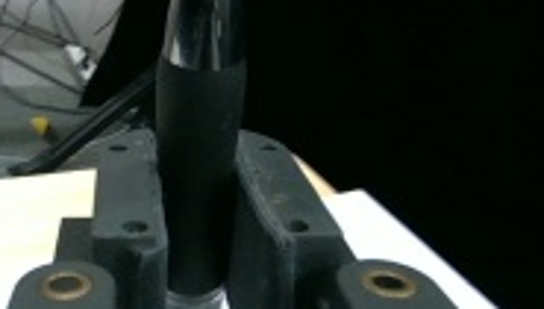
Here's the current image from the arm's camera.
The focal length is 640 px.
Prompt: Which one's further back, the spot at x=57, y=213 or the black pen @ x=204, y=151?
A) the black pen @ x=204, y=151
B) the spot at x=57, y=213
Response: B

Prompt: For this image, is the camera closer to the spot at x=151, y=195 or not, when compared with the spot at x=304, y=66?
A) Yes
B) No
Response: A

Prompt: Estimate the camera's range to the spot at x=154, y=260.
A) 2.0 cm
B) 3.9 cm
C) 1.0 cm
D) 7.6 cm
Response: D

